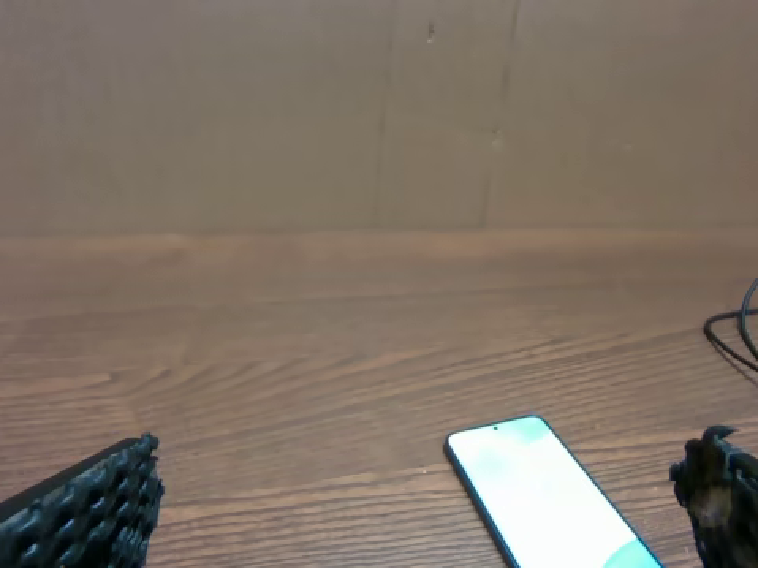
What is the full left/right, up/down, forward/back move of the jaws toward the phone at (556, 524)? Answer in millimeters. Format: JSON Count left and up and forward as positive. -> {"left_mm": -85, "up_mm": -174, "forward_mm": 128}
